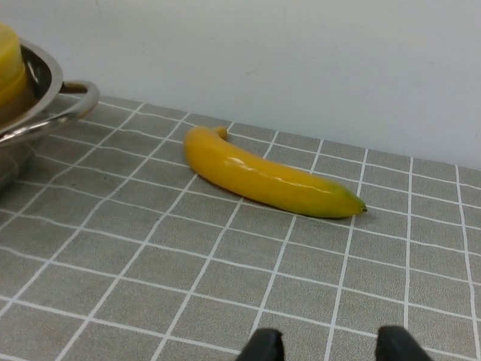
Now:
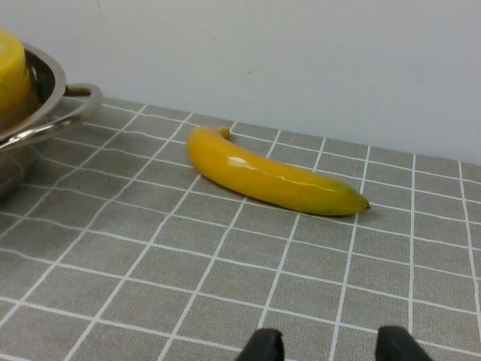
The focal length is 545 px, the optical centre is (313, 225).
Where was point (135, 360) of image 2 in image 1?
[128, 360]
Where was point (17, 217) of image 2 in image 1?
[11, 213]
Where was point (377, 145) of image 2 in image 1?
[375, 148]
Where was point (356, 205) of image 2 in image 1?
[353, 207]
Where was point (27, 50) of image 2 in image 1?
[23, 45]
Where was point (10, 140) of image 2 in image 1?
[5, 136]
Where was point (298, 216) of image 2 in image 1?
[294, 217]
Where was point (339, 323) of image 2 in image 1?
[334, 326]
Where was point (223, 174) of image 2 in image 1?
[220, 174]
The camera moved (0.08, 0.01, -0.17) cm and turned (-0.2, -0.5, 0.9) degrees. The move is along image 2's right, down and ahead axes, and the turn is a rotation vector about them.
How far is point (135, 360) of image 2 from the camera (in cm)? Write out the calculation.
Same point in image 1: (128, 360)
Lens distortion: small
With the camera's turn undone = (128, 360) rotated by (0.2, 0.5, -0.9) degrees = (136, 360)
Parallax in x = 136 − 135 = 1 px, too small to triangulate
Depth by eye ≈ 32.3 cm
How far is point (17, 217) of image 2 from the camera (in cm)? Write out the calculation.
Same point in image 1: (11, 213)
Lens distortion: small
With the camera's turn undone = (11, 213) rotated by (0.2, 0.5, -0.9) degrees = (17, 216)
Parallax in y = 216 − 217 = -1 px, too small to triangulate
Depth by eye ≈ 42.4 cm
